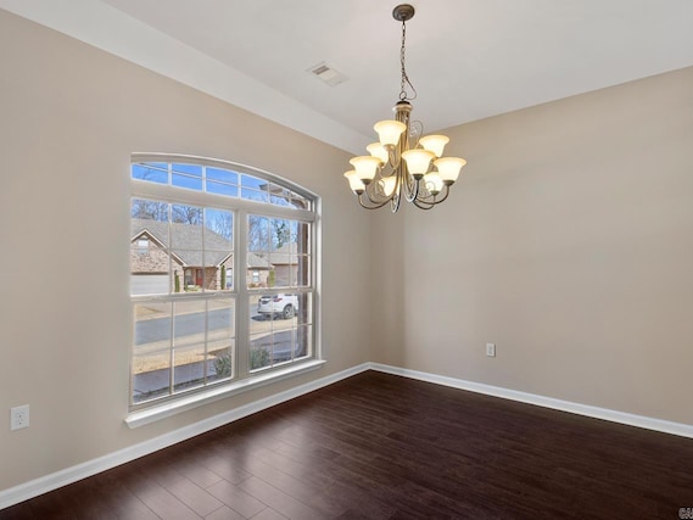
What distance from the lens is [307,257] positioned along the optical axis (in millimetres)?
4000

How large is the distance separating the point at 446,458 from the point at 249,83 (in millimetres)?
3381

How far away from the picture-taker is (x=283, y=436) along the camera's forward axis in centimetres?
280

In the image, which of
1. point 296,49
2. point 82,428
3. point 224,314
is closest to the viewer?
point 82,428

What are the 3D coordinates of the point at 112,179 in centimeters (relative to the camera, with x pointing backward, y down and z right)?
(-241, -54, -157)

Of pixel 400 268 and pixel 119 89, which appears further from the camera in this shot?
pixel 400 268

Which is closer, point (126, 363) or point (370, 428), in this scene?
point (126, 363)

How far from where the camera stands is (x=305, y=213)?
390cm

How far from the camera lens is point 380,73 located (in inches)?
118

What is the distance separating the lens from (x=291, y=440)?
2.74 metres

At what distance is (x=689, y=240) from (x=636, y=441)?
63.5 inches

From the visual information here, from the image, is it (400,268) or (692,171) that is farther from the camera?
(400,268)

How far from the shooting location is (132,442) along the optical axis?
2.46 meters

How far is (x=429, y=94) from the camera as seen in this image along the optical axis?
131 inches

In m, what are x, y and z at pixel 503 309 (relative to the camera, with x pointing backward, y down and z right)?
(-3.64, 0.51, 1.62)

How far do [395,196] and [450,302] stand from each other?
2044 mm

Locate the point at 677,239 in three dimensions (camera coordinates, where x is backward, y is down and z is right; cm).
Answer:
(-280, -16, 264)

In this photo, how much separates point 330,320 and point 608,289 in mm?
2700

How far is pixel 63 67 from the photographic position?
220 cm

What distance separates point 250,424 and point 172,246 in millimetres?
1603

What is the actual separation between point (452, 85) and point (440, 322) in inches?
96.4

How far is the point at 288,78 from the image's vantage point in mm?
3105

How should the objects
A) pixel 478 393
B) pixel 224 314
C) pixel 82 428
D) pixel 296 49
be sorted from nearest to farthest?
pixel 82 428
pixel 296 49
pixel 224 314
pixel 478 393
